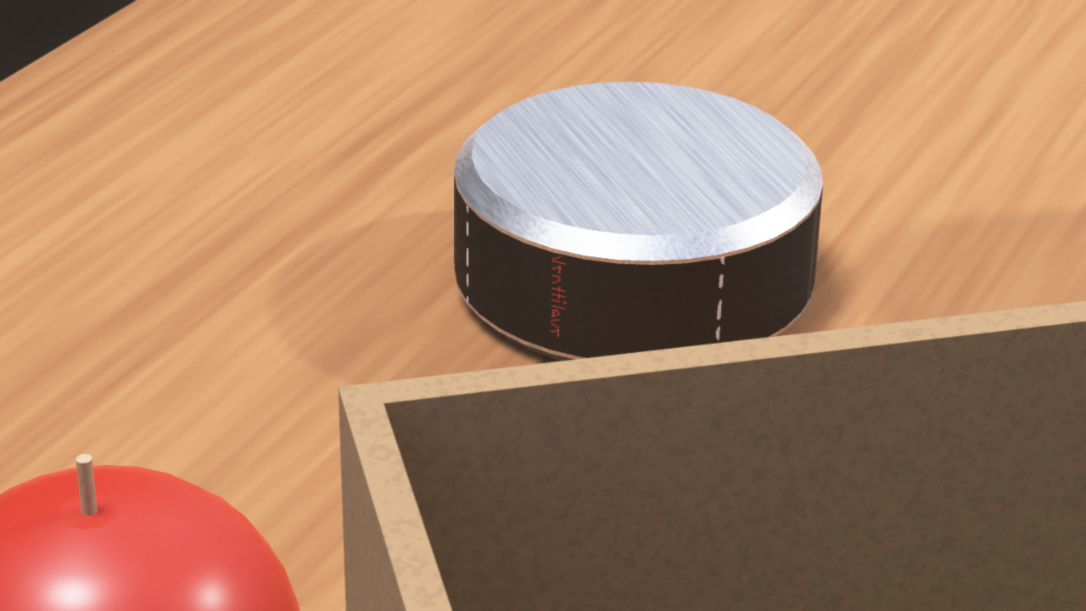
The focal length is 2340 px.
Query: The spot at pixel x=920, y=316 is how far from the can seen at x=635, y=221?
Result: It comes to 8.0 cm.
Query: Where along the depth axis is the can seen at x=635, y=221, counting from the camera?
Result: That's 51.1 cm.
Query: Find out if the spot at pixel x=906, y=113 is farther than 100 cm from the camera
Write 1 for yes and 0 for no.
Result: 0
